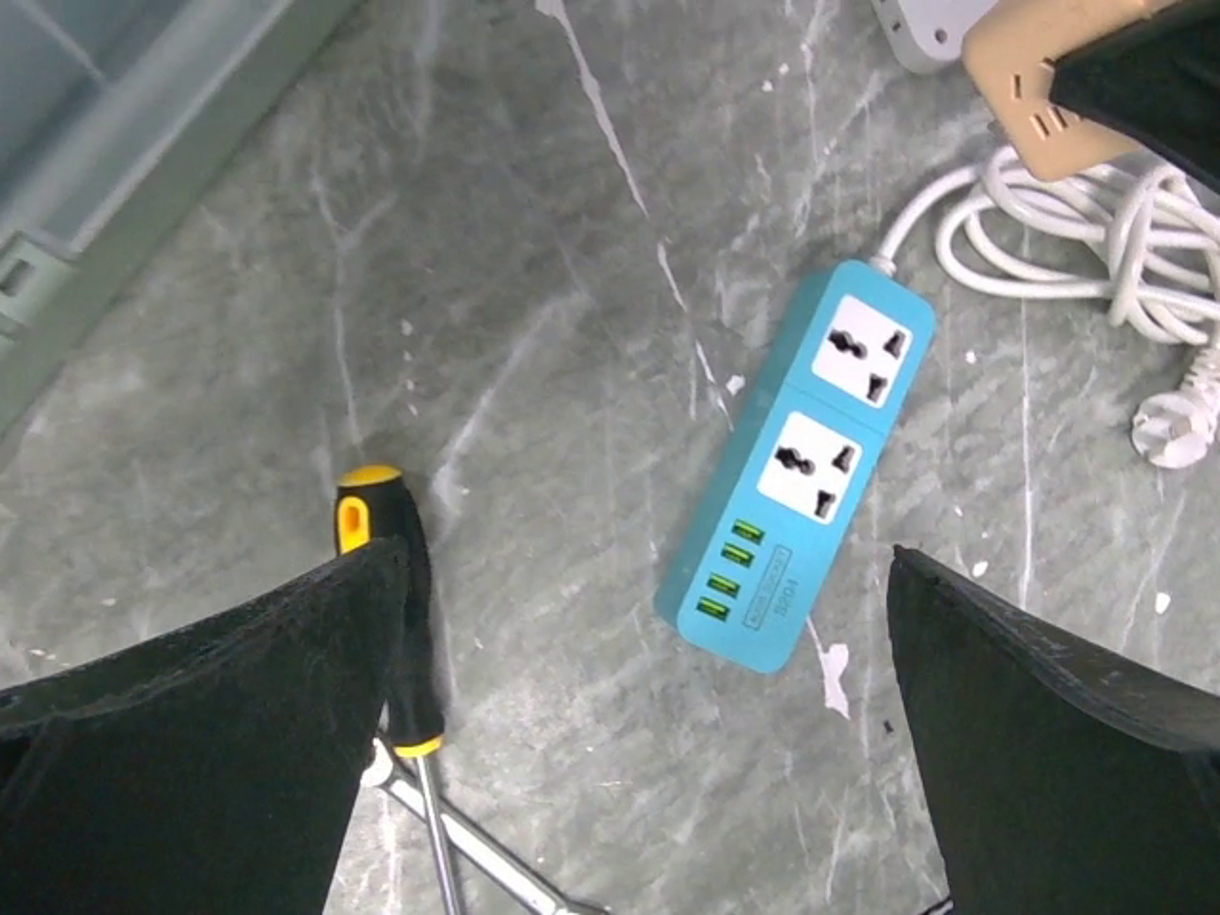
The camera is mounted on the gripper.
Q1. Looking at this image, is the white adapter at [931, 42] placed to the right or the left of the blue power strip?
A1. Right.

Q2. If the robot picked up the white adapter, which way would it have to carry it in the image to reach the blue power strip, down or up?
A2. Down.

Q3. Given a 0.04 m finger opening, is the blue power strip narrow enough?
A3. No.

